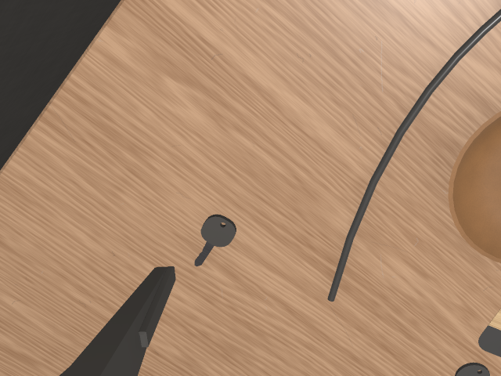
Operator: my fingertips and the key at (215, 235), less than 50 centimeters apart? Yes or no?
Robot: Yes
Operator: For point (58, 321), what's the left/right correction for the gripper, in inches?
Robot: Best guess: 8.6 inches to the left.
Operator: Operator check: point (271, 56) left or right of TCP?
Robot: I'd say left.
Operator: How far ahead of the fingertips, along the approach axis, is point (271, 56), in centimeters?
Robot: 22.1 centimeters or so.
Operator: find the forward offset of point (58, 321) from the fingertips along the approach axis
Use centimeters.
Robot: Point (58, 321): 22.3 centimeters.
